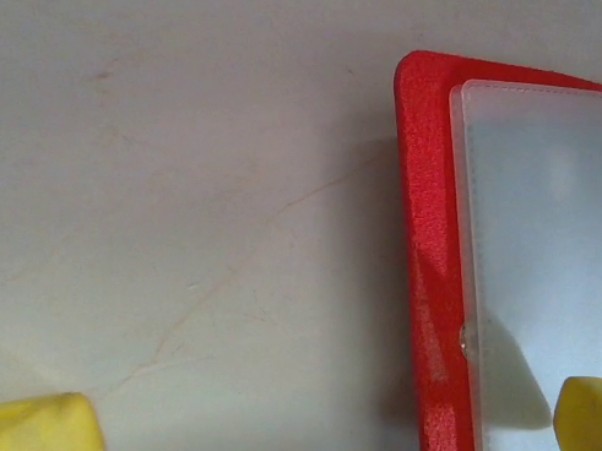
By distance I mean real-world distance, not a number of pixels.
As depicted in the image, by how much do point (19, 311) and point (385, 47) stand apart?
0.094 metres

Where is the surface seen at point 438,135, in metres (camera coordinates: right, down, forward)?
(0.025, -0.016, 0.087)

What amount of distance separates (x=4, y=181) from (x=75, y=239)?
0.054ft

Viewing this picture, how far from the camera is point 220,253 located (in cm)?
9.9

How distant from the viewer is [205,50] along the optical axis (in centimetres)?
10.0

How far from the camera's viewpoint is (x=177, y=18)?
0.325 ft

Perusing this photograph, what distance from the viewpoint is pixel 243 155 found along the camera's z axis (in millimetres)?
101

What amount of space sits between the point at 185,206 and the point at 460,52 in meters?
0.074

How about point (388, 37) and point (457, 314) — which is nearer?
point (457, 314)

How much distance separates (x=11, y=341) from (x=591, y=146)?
5.02 inches

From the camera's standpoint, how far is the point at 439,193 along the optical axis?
8.7 cm

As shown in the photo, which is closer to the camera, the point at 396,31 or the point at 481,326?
the point at 481,326

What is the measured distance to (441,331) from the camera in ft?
0.283

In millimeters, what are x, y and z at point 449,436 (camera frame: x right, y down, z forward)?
(27, 38, 86)

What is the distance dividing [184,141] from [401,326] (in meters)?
0.062

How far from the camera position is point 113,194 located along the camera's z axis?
0.310 feet

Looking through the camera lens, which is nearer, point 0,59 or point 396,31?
point 0,59

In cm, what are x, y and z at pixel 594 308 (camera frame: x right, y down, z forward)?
(6.5, 1.8, 10.5)

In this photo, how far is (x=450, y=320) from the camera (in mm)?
87

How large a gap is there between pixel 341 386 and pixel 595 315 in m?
0.058

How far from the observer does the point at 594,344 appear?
0.104 meters
